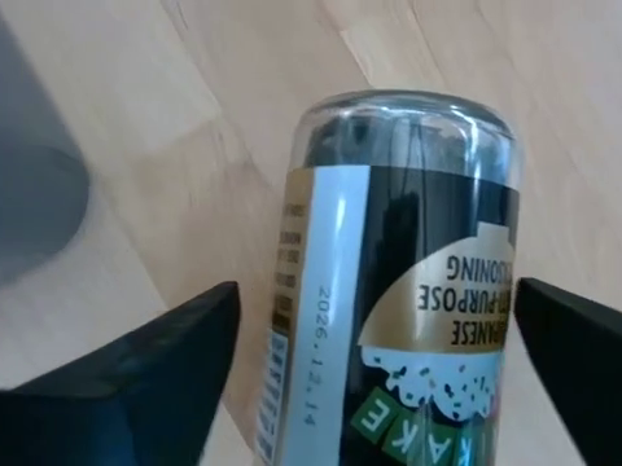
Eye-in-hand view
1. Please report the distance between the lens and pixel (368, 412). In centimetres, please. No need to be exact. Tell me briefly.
The range from the camera to pixel (368, 412) is 8 centimetres.
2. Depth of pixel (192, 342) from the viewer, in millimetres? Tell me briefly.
The camera is separated from pixel (192, 342) by 80 millimetres.
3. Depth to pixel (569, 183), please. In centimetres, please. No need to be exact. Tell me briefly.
Looking through the camera, pixel (569, 183) is about 14 centimetres away.
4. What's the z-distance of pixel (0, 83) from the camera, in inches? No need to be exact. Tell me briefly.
The camera is separated from pixel (0, 83) by 6 inches.
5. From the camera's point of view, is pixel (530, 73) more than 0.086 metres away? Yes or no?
yes
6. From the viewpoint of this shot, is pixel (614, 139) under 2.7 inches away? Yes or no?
no
